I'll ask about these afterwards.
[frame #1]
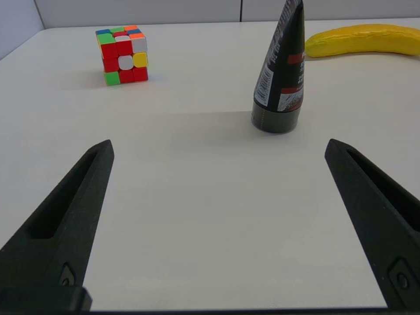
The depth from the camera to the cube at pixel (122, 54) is 34.9 cm.
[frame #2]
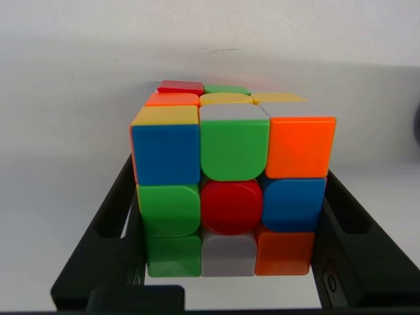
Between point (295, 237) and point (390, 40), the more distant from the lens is point (390, 40).
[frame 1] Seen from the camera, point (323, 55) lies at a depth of 42.7 cm.
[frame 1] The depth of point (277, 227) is 20.2 cm.
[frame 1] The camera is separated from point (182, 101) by 33.8 cm.
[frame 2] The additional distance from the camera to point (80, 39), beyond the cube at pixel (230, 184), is 3.8 cm.
